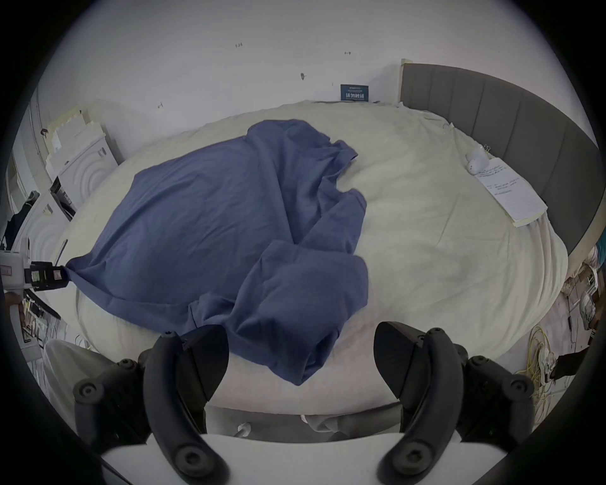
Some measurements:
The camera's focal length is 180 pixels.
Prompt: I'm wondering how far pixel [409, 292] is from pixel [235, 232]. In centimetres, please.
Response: 21.6

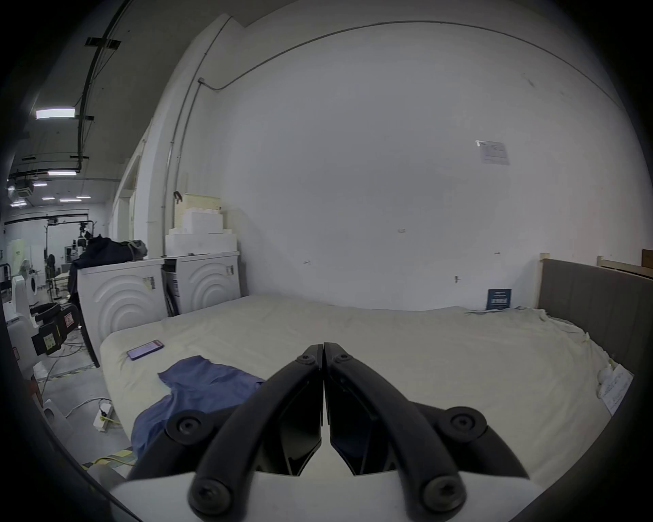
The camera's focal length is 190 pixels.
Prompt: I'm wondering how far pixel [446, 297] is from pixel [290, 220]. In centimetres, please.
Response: 118.7

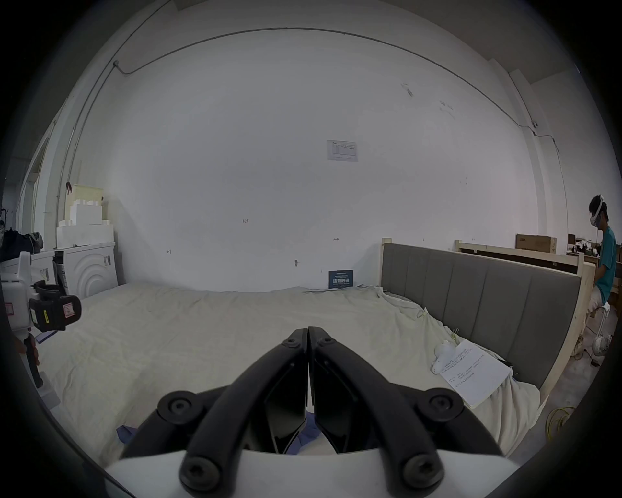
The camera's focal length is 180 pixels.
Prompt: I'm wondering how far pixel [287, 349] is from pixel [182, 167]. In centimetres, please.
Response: 154.2

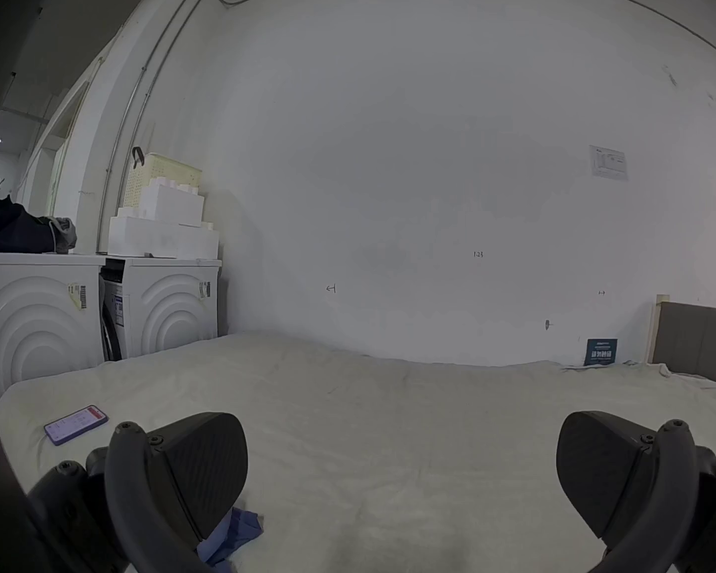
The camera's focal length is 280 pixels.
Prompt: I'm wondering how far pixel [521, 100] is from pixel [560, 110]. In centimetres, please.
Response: 20.9

